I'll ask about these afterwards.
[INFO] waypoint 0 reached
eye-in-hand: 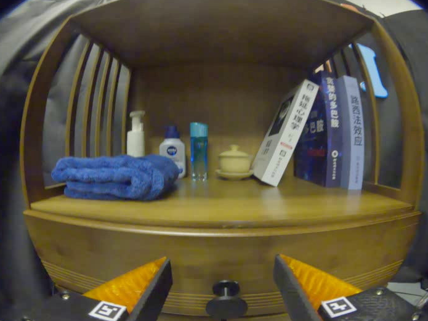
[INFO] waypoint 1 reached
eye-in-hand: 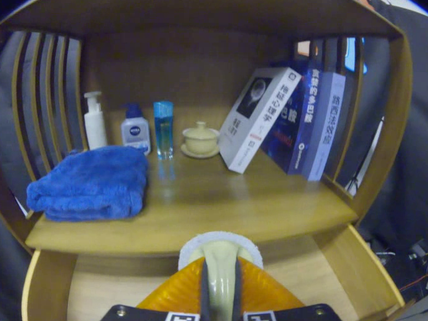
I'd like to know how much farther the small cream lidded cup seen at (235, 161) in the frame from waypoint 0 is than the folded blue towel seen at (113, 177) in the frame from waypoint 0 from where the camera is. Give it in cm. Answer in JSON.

{"result_cm": 19.9}

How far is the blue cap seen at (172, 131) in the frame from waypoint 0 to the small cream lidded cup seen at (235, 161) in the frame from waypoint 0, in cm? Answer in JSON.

{"result_cm": 16.9}

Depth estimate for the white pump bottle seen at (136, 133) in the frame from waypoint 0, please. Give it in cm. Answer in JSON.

{"result_cm": 45.6}

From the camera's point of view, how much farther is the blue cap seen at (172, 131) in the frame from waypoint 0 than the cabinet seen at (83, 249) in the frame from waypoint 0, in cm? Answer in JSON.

{"result_cm": 30.0}

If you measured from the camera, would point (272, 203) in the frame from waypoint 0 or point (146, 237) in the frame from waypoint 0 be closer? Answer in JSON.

{"result": "point (146, 237) in the frame from waypoint 0"}

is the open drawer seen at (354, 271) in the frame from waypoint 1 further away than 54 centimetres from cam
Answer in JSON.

{"result": false}

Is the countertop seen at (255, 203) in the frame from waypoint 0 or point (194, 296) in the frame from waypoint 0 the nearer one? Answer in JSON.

{"result": "point (194, 296) in the frame from waypoint 0"}

